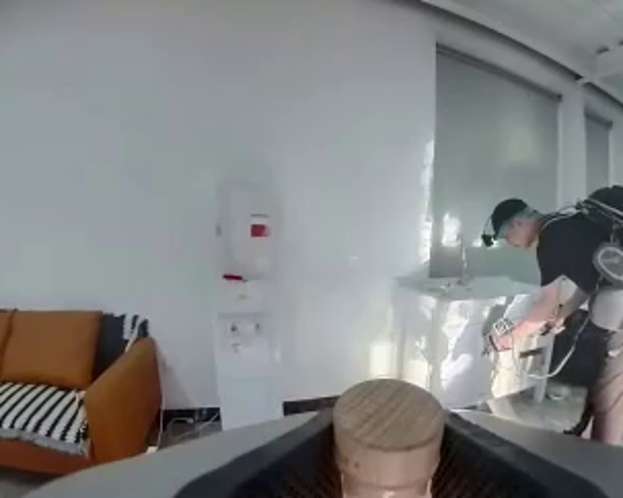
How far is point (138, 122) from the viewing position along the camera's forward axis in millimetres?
1576

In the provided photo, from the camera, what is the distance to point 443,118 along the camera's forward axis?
6.452 ft

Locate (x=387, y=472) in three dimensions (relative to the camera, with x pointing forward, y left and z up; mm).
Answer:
(70, -18, -60)

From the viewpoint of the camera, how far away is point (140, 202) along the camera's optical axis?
1.604m

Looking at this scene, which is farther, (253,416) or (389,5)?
(389,5)

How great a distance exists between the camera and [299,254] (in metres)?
1.749

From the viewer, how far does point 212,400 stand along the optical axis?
170.8 cm

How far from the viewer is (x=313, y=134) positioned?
1.728 m

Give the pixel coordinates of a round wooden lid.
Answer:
[387,431]

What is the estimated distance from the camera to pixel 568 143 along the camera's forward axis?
2.194 m

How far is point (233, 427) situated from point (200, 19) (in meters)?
2.196

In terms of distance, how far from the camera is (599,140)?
92.90 inches

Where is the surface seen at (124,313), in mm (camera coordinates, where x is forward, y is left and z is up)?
(1598, 1015, -335)

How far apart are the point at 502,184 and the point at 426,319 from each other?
4.525ft

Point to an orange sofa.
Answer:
(3, 377)

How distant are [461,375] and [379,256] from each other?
0.836 metres

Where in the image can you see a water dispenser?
[249,336]

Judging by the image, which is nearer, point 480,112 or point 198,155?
point 198,155

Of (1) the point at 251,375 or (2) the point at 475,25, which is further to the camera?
(2) the point at 475,25

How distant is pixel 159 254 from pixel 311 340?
37.78 inches
